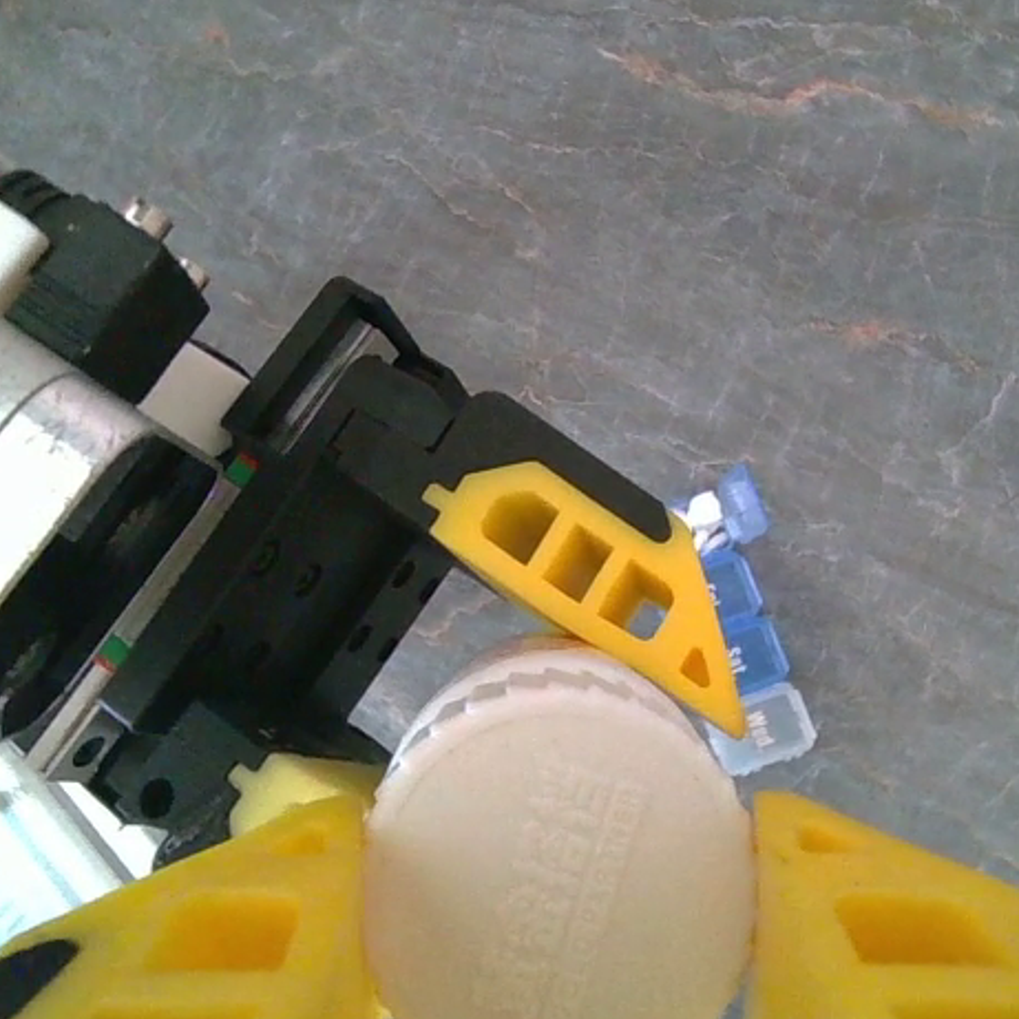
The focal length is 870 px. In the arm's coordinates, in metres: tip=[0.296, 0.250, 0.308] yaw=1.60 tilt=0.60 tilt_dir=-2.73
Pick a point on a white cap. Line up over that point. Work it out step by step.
White cap: pixel (562, 867)
Where the gripper would land: (571, 843)
Offset right in the picture: about 0.002 m
Offset up in the picture: about 0.001 m
Picture right, in the arm's axes = (cos(yaw), sin(yaw)) = (cos(1.60), sin(1.60)) = (-0.029, 1.000)
Picture up, in the arm's axes = (-sin(yaw), cos(yaw)) = (-1.000, -0.029)
Move = offset right * picture right + offset up * picture up = 0.002 * (-0.029, 1.000) + 0.001 * (-1.000, -0.029) = (-0.001, 0.002) m
Goal = tip + move = (0.296, 0.250) + (-0.001, 0.002) = (0.295, 0.252) m
Distance to move = sqrt((-0.001)^2 + 0.002^2) = 0.002 m
Lined up to begin with (within 0.02 m)? 0.002 < 0.02, so yes
